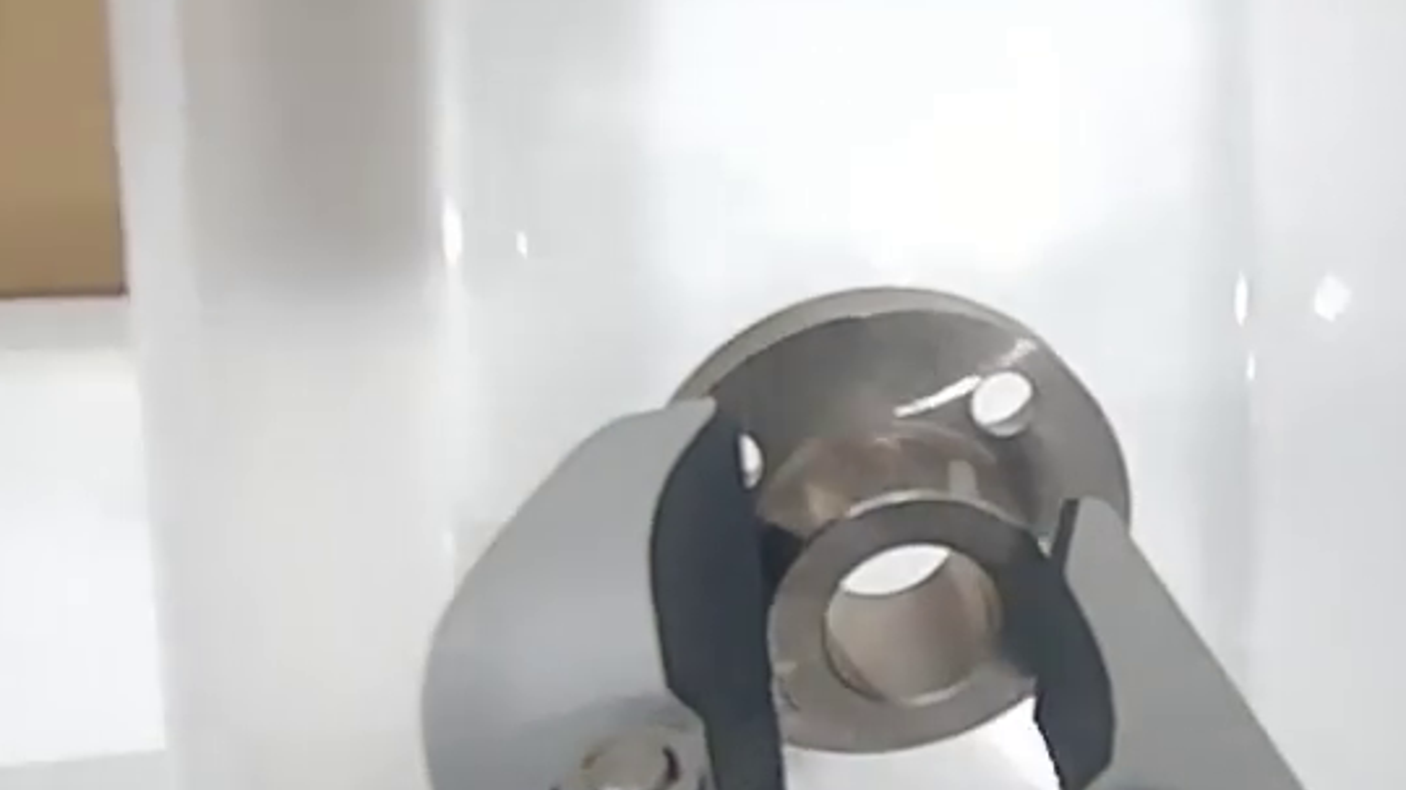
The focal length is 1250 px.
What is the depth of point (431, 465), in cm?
26.0
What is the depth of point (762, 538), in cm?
13.2
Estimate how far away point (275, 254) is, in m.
0.198
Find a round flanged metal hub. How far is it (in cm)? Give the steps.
Location: (914, 431)
Edge pixels: (860, 294), (992, 717)
Span in the image = √((992 - 860)² + (717 - 294)²) = 443 px
Actual span ≈ 4.9 cm
Depth = focal length × actual span / span in the image = 1250 × 4.9 / 443 = 13.8 cm
